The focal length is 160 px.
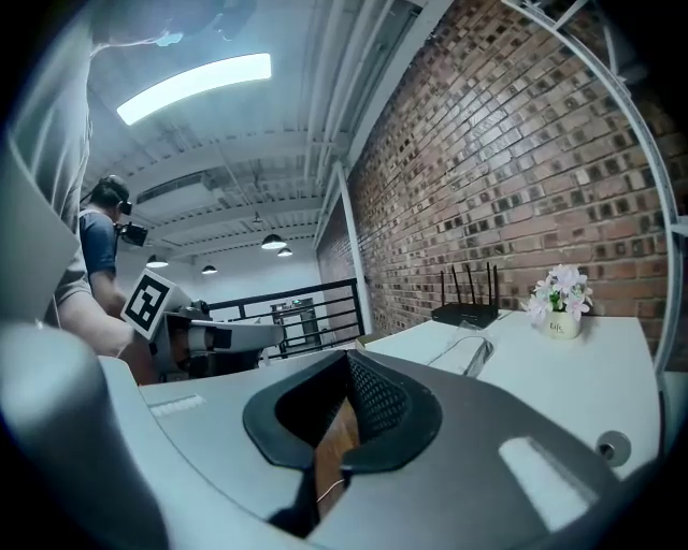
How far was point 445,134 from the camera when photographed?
646 millimetres

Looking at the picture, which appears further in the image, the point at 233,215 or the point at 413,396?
the point at 233,215

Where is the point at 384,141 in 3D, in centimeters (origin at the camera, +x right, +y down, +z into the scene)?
(32.7, -112.5, 118.3)

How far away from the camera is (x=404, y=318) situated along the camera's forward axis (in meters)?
1.391

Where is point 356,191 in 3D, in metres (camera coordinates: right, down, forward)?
(0.122, -1.011, 1.983)

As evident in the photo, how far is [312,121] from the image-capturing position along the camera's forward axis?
128.7cm

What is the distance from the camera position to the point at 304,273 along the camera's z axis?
420.2 cm

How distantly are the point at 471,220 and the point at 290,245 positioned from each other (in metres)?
4.092

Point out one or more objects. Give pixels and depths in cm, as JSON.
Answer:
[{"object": "bag", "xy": [470, 350], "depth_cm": 38.2}]

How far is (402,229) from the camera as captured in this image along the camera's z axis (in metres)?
1.235

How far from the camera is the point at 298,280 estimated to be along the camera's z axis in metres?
4.133

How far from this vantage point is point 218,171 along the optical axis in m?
1.884

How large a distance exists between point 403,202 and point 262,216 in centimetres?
314.5

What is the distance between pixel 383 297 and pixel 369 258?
50.5cm

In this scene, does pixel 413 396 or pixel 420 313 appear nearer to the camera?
pixel 413 396

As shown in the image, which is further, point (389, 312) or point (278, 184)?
point (278, 184)

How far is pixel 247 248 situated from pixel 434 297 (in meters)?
4.342

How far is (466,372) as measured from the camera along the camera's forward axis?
305 mm
